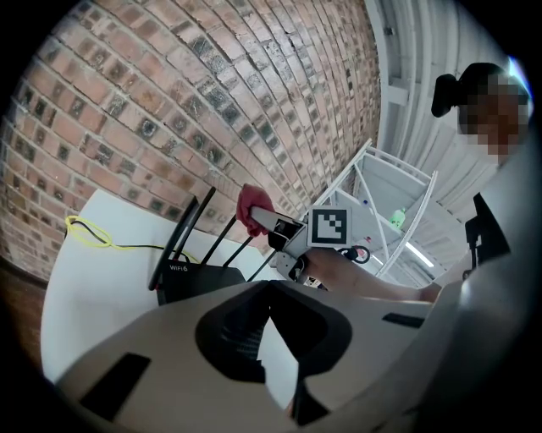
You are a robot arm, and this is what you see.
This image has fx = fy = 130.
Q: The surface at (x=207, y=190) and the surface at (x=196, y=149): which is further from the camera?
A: the surface at (x=207, y=190)
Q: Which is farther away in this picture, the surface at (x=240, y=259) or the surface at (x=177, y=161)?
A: the surface at (x=240, y=259)
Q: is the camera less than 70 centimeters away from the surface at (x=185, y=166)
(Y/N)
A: Y
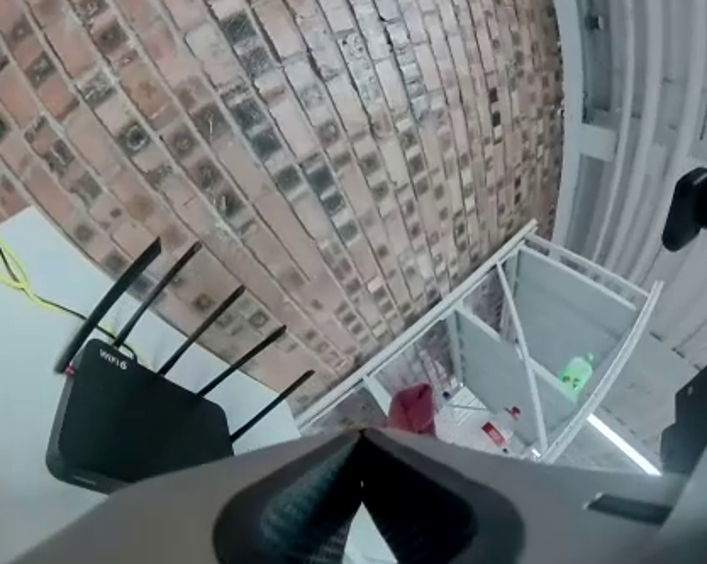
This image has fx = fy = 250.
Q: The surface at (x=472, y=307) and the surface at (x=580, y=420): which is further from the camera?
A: the surface at (x=472, y=307)
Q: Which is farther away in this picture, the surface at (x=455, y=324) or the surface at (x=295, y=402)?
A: the surface at (x=455, y=324)
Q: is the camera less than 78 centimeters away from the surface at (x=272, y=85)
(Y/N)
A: Y
